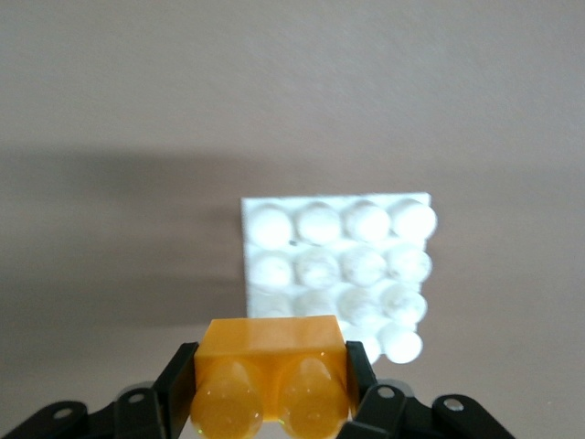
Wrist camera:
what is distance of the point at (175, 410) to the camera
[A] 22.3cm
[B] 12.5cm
B

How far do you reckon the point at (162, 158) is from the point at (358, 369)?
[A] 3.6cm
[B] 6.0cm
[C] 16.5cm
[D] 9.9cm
C

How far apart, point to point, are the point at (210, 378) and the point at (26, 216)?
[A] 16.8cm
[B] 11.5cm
A

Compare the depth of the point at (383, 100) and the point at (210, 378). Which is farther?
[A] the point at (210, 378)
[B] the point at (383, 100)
B

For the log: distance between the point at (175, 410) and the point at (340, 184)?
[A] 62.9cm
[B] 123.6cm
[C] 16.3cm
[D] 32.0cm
C

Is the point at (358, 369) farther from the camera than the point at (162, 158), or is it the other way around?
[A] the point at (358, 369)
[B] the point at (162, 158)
B

